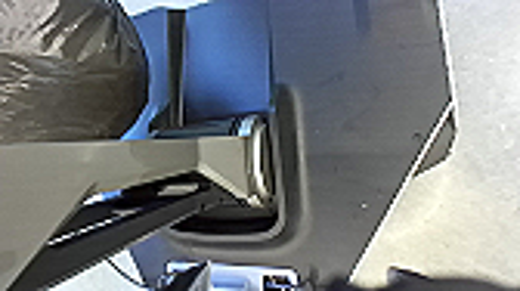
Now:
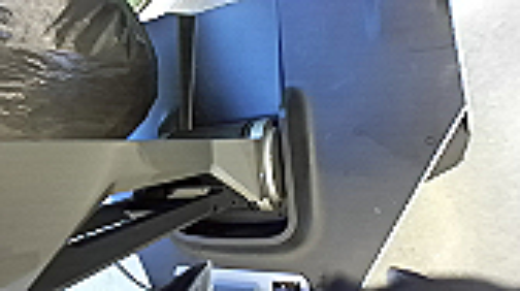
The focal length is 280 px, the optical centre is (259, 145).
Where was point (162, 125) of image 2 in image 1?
[153, 121]
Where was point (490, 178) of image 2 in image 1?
[477, 172]
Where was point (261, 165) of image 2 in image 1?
[249, 162]
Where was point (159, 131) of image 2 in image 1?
[149, 127]
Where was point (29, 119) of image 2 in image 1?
[12, 124]
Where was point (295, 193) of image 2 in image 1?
[285, 189]
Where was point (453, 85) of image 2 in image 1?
[438, 82]
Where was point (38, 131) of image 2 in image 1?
[21, 137]
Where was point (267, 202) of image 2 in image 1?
[256, 199]
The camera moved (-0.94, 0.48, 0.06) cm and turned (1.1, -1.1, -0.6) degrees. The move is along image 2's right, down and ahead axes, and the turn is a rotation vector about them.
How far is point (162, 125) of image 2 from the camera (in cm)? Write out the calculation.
In image 1: (153, 121)
Lens distortion: small
With the camera's turn undone = (153, 121) rotated by (-1.1, 1.1, 0.6) degrees = (159, 125)
Shift in x = 159 - 162 = -3 px, too small to triangulate
Depth ≈ 48.6 cm
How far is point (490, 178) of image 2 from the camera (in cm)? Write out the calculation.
In image 1: (477, 172)
Lens distortion: small
With the camera's turn undone = (477, 172) rotated by (-1.1, 1.1, 0.6) degrees = (486, 180)
Shift in x = 486 - 490 = -4 px, too small to triangulate
Depth ≈ 56.7 cm
